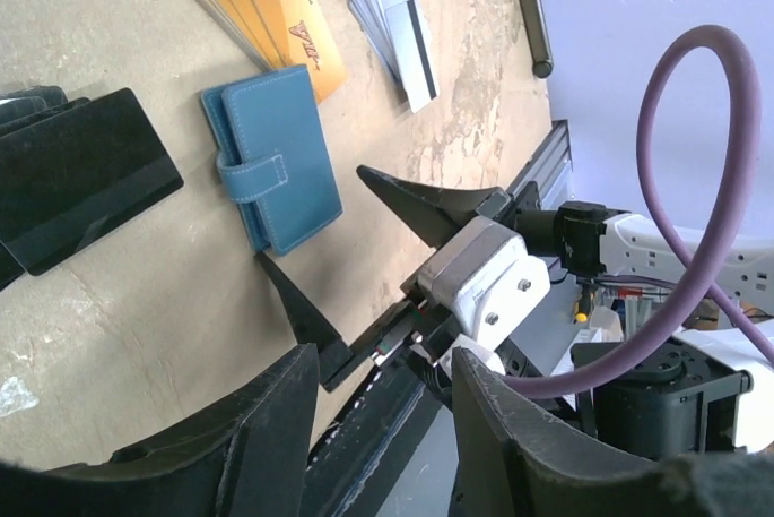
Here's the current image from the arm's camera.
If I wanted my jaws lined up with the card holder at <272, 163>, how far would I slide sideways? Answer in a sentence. Seen from the wrist camera, the card holder at <272, 163> is offset from the fingertips by 75 mm left.
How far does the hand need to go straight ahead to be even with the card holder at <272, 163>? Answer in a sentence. The fingertips would draw even with the card holder at <272, 163> after a forward move of 170 mm.
